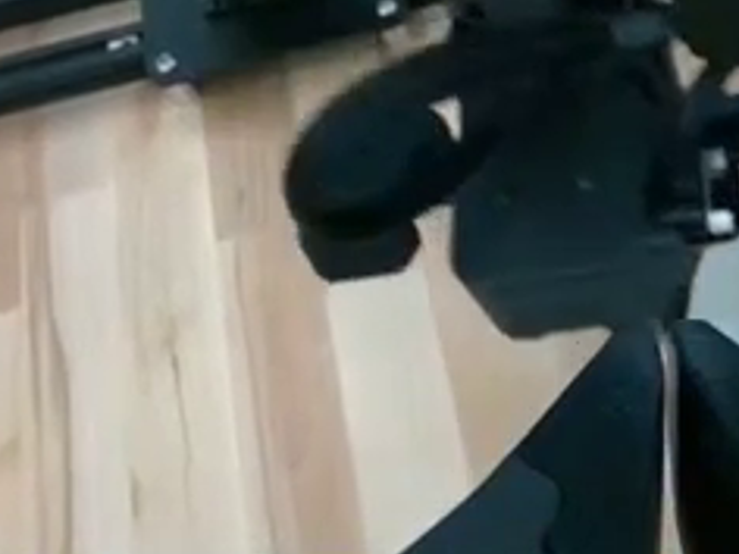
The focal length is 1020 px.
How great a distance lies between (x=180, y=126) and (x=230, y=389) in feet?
0.45

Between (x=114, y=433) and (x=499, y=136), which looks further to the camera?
(x=114, y=433)

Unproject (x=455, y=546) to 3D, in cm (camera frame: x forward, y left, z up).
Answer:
(6.3, -0.5, -1.6)

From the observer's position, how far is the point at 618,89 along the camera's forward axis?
0.781 ft

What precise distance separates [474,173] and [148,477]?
0.24 m

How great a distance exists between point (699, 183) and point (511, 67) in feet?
0.18

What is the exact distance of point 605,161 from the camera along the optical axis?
0.23 metres

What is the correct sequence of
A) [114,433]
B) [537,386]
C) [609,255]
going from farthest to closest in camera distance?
[114,433] → [537,386] → [609,255]

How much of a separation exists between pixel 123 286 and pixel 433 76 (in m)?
0.25

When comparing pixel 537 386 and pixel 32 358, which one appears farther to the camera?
pixel 32 358

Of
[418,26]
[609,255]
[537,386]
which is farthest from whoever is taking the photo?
[418,26]

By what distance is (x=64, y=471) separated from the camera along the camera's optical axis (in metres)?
0.45

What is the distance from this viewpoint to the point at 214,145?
0.50m

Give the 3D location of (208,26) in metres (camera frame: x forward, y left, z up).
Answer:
(0.496, 0.074, 0.120)

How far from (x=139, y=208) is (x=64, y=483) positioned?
12.5 cm

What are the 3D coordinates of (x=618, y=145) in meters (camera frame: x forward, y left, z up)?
(0.232, -0.059, 0.031)

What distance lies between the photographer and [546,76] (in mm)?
245

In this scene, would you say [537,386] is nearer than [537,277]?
No

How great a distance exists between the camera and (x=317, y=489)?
0.42 meters

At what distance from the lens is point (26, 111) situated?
531mm

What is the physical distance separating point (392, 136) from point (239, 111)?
240 millimetres

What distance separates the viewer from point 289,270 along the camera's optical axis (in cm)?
46.0

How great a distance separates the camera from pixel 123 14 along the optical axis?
536 mm
